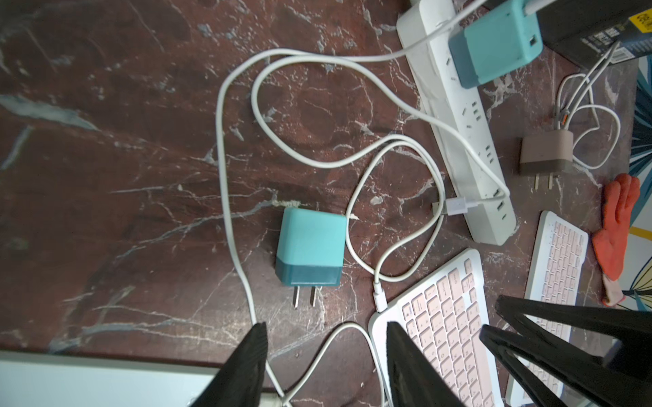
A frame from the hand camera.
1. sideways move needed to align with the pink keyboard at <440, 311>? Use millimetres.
I'd say 115 millimetres to the right.
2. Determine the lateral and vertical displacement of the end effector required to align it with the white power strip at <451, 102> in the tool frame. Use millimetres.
The alignment correction needed for the white power strip at <451, 102> in the tool frame is 106 millimetres to the right and 72 millimetres up.
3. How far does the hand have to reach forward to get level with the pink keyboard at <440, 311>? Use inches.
Roughly 3.7 inches.
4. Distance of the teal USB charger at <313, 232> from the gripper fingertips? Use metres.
The teal USB charger at <313, 232> is 0.058 metres away.
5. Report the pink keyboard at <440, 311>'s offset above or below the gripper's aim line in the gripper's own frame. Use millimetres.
For the arm to point straight at the pink keyboard at <440, 311>, its up/down shift in the gripper's frame is 106 millimetres down.
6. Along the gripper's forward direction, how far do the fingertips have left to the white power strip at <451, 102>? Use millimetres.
Something like 143 millimetres.
